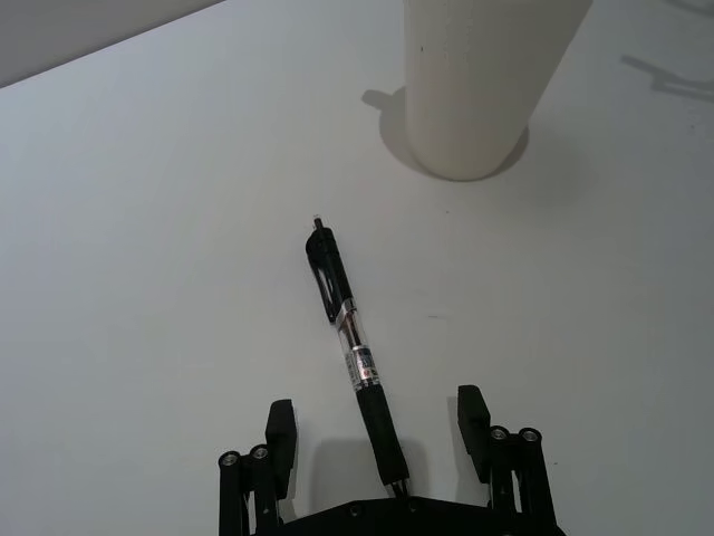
- How much farther from the viewer is the spot at (155, 104) than the spot at (476, 251), in inches?
- Subtracting the depth of the spot at (476, 251) from that of the spot at (155, 104) gives 2.0 inches.
- The spot at (343, 314) and the spot at (262, 197): which is further from the camera?
- Comparing how far the spot at (343, 314) and the spot at (262, 197) are from the camera, the farther is the spot at (262, 197).
- How far is the spot at (411, 306) from where the picture was taken, in inches?
- The depth of the spot at (411, 306) is 8.6 inches.
- which is deeper the spot at (667, 499) or the spot at (80, 262)
- Of the spot at (667, 499) and the spot at (80, 262), the one with the larger depth is the spot at (80, 262).
- How long would a straight line from the spot at (667, 499) to the spot at (262, 197) be, in inches?
- The 3D distance between the spot at (667, 499) and the spot at (262, 197) comes to 9.4 inches.
